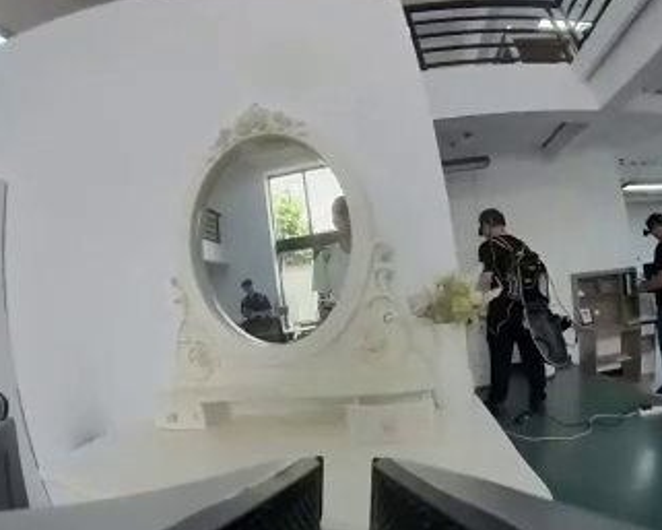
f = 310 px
the spot at pixel (539, 153) depth value (cm): 305.5
the spot at pixel (331, 40) depth value (cm): 86.7
the spot at pixel (401, 392) depth value (cm): 58.8
the spot at pixel (605, 289) depth value (cm): 276.8
the spot at pixel (586, 147) depth value (cm): 294.8
the spot at pixel (324, 427) depth value (cm): 64.1
the spot at pixel (539, 153) / the spot at pixel (331, 40) distance (cm): 323.9
sensor-to-spot at pixel (322, 180) distance (cm): 83.3
